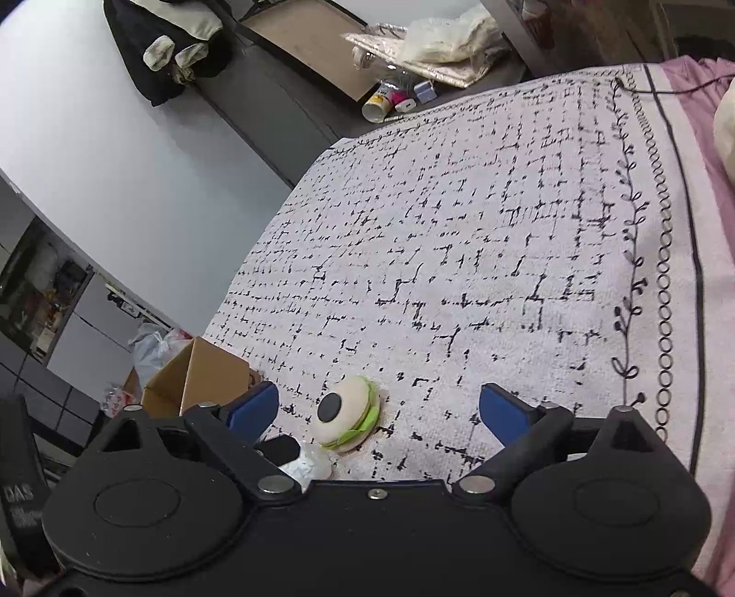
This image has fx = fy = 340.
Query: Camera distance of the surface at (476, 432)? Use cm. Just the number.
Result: 19.3
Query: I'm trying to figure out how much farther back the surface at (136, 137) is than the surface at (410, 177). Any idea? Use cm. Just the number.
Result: 65.1
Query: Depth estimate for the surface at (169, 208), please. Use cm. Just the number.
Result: 126.4
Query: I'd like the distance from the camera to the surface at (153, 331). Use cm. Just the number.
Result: 139.7
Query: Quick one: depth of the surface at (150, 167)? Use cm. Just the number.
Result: 116.7
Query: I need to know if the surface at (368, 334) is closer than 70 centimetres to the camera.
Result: yep
